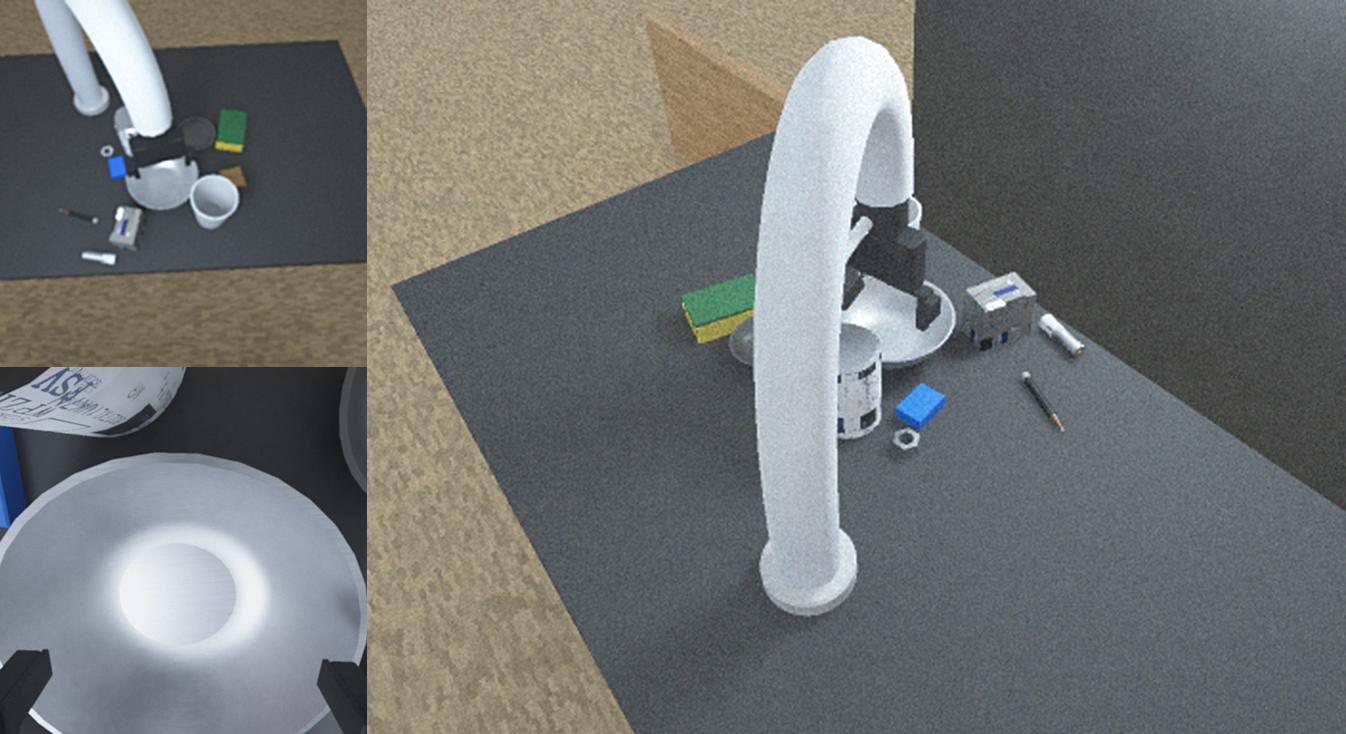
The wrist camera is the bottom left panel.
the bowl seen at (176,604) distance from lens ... 0.151 metres.
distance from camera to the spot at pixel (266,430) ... 0.121 metres.
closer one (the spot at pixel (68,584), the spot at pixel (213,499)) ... The spot at pixel (213,499).
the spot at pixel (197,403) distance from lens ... 0.118 metres.
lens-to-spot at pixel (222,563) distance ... 0.141 metres.
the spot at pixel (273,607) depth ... 0.142 metres.
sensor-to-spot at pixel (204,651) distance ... 0.162 metres.
